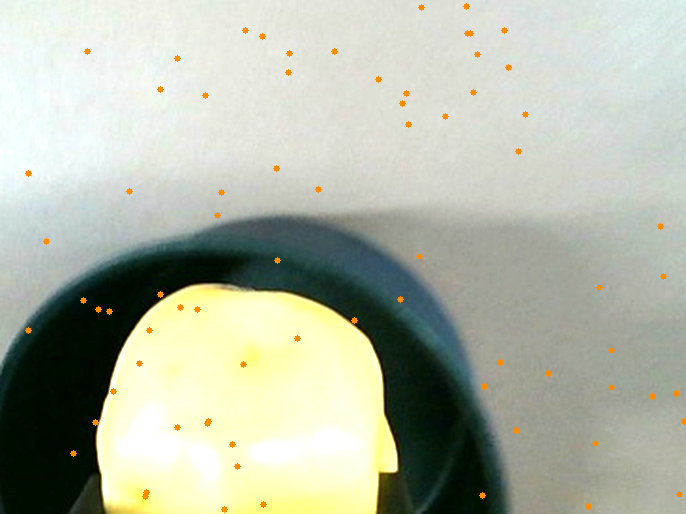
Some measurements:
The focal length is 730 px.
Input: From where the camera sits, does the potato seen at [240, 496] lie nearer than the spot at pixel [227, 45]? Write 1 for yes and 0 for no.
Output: 1
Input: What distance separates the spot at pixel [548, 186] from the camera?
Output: Looks like 277 millimeters.
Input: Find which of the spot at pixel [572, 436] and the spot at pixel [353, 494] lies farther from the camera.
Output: The spot at pixel [572, 436] is further.
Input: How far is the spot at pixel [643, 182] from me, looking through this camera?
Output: About 272 millimeters from the camera.
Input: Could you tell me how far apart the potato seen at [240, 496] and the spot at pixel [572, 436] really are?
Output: Best guess: 197 millimeters.
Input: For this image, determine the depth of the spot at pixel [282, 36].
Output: The depth is 280 millimeters.
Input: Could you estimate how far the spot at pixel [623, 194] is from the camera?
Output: Close to 273 millimeters.
